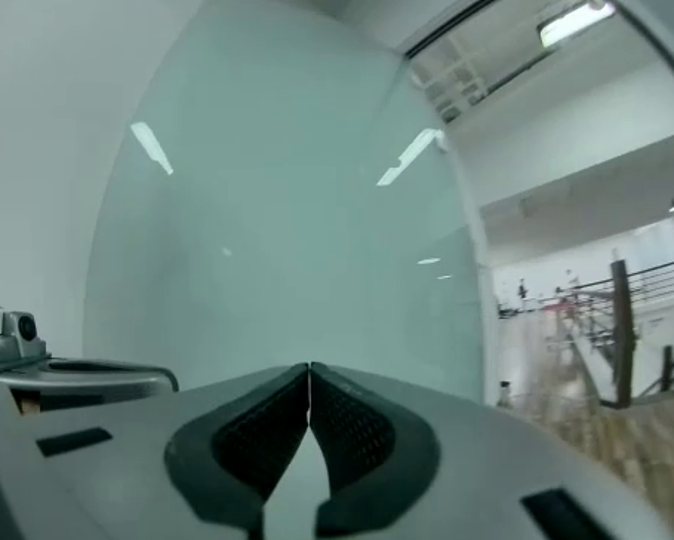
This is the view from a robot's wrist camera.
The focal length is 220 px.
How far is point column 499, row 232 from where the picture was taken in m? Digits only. 0.596
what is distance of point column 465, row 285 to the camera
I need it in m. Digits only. 0.655
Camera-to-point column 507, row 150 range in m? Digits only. 0.553
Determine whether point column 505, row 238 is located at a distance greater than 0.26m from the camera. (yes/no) yes
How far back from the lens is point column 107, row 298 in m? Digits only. 0.245
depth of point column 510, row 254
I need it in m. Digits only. 0.575
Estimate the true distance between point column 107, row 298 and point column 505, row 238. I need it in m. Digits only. 0.934
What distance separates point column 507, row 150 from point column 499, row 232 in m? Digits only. 0.257
